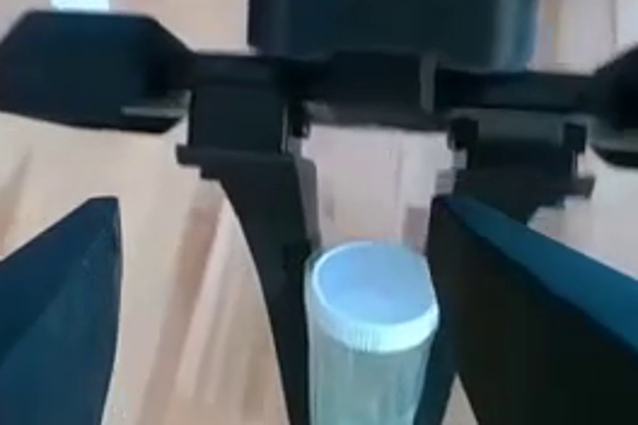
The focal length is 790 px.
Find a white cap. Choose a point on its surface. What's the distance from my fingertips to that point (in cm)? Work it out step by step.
Where the fingertips would meet: at (293, 229), depth ≈ 10.9 cm
White cap: at (373, 307), depth ≈ 15.4 cm
Ahead = object depth − fingertip depth = 15.4 − 10.9 = 4.5 cm
Right of the fingertips ≈ 2.0 cm
Down from the fingertips ≈ 2.3 cm
Distance = √(ahead² + right² + down²) = √(4.5² + 2.0² + 2.3²) = 5.4 cm
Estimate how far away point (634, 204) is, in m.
0.377
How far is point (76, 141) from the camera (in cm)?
40.6
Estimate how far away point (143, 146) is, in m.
0.404
